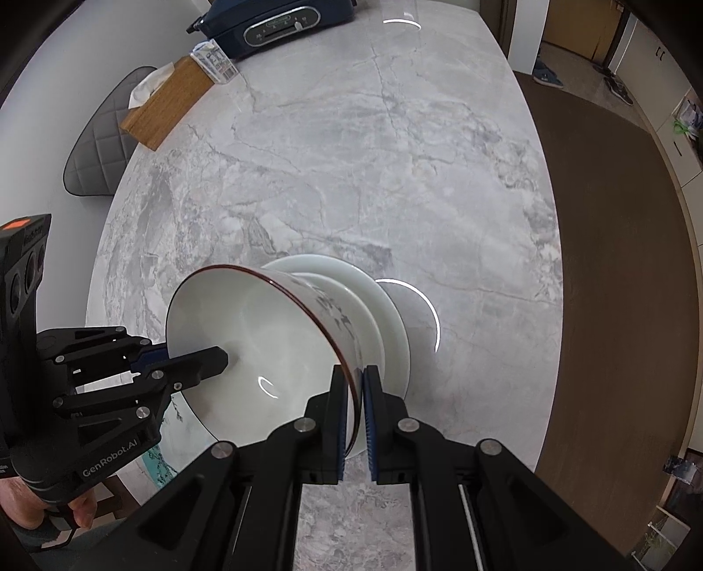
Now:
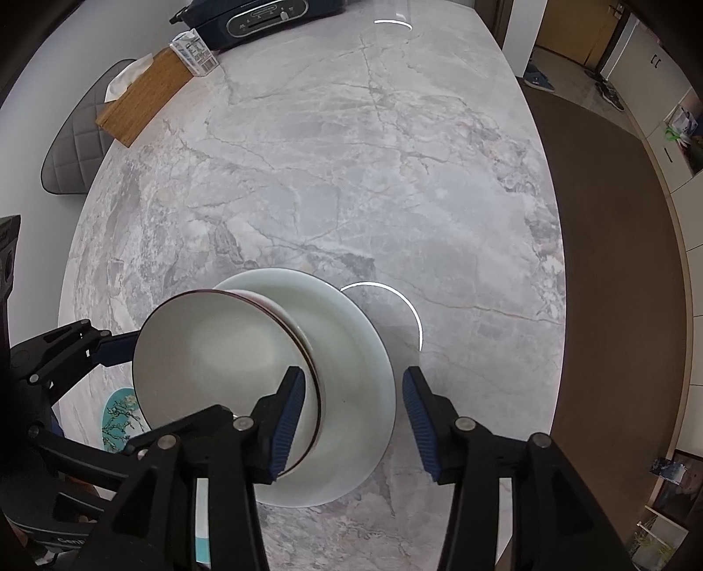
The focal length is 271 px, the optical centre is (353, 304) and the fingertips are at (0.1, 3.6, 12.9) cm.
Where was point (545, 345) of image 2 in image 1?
[544, 324]
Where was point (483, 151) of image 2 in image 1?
[486, 152]
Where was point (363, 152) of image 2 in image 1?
[379, 156]
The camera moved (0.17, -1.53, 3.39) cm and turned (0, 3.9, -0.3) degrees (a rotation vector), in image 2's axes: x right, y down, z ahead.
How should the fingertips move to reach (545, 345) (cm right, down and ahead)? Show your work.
Match in image 1: (544, 324)
Lens distortion: noticeable, but triangulation still works here
Corrected for the turn = (544, 324) rotated by (0, -3.9, 0.3) degrees = (518, 324)
Parallax in x = 518 - 545 = -27 px
Pixels from centre = 518 - 353 = 165 px
Depth = (focal length * move right - pixels from centre * move ahead) / parallax = (271 * 0.17 - 165 * 3.39) / (-27) = (46.07 - 559.35) / (-27) = -513.28 / (-27) = 19.0 cm
Right of the camera ≈ 16.8 cm
Down from the camera ≈ 3.6 cm
Offset = (right, down, depth) - fingertips = (16.8, 3.6, 19.0) - (0.1, 3.6, 12.9) = (16.7, 0.0, 6.1) cm
Is that point where the fingertips would close? no
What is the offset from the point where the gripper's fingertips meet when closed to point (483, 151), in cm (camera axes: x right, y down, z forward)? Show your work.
Match in image 1: (486, 152)
Lens distortion: too large to triangulate
Depth ≈ 21.6 cm
Right of the camera ≈ 13.1 cm
Down from the camera ≈ -15.4 cm
Offset = (right, down, depth) - fingertips = (13.1, -15.4, 21.6) - (0.1, 3.6, 12.9) = (13.0, -19.0, 8.7) cm
Is that point where the fingertips would close? no
